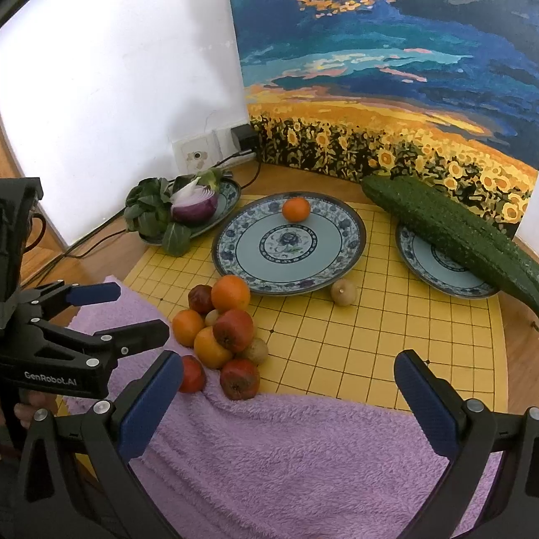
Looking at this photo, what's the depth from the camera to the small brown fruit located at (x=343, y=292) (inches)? 8.9
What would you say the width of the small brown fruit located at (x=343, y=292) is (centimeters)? 2.5
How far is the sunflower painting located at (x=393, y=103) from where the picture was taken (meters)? 0.261
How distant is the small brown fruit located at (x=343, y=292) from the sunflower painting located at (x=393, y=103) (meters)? 0.263
